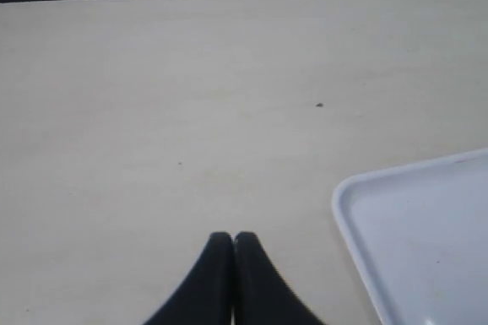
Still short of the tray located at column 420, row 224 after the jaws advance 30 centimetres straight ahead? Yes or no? No.
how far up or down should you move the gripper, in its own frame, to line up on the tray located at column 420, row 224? 9.8 centimetres down.
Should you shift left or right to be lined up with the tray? Right.
